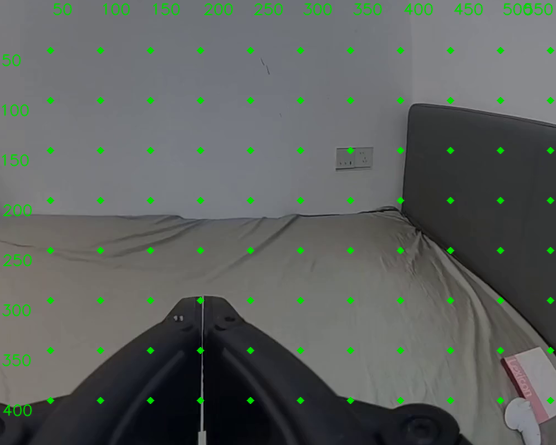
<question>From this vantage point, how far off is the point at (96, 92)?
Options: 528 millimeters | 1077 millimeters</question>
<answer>1077 millimeters</answer>
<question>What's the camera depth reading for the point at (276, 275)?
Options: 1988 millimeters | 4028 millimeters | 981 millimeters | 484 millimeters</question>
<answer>981 millimeters</answer>
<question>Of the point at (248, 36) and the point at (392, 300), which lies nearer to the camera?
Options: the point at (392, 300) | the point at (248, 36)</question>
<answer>the point at (392, 300)</answer>
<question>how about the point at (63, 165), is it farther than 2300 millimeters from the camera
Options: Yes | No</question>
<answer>No</answer>
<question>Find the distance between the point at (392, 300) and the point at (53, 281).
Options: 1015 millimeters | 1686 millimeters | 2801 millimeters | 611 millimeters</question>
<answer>1015 millimeters</answer>
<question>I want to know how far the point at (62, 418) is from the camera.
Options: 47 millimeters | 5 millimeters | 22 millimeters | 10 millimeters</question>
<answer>47 millimeters</answer>
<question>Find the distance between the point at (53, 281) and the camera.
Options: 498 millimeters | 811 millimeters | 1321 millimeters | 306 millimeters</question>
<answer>811 millimeters</answer>
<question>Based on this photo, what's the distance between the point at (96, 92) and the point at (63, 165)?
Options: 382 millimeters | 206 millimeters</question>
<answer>382 millimeters</answer>
